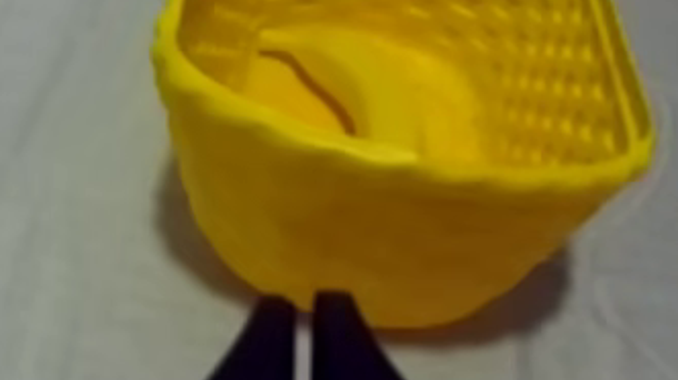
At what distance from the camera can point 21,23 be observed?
1.314 feet

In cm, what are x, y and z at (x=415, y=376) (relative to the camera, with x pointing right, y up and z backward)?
(3.0, -7.4, -30.7)

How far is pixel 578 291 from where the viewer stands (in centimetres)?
35.3

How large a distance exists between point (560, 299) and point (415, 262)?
0.111 meters

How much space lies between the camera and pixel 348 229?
0.845ft

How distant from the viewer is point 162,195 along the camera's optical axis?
343 millimetres

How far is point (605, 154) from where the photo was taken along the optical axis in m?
0.297

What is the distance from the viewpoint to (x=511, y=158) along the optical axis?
0.377 m

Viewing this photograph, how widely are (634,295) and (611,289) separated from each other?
12 mm

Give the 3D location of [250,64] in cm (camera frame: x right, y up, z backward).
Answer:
(-4.5, 6.3, -39.7)

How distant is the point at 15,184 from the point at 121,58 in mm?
100

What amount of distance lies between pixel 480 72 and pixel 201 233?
0.604 ft

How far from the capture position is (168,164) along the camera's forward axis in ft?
1.165

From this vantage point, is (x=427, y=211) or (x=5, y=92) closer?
(x=427, y=211)

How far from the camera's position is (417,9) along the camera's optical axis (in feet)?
1.413

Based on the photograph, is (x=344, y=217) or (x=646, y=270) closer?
(x=344, y=217)

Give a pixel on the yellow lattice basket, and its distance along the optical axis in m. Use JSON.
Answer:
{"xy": [301, 219], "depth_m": 0.260}
